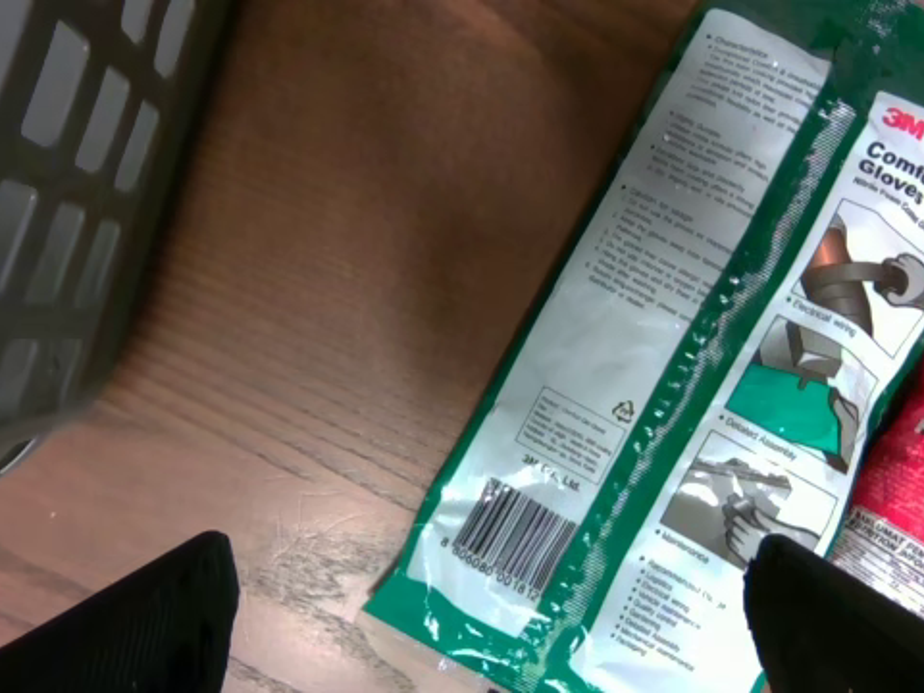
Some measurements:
In the gripper's forward direction, the gap from the tips to the green glove package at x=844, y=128 measures 6.5 inches.
With respect to the gripper tips, the lateral displacement of the green glove package is 5.1 inches right.
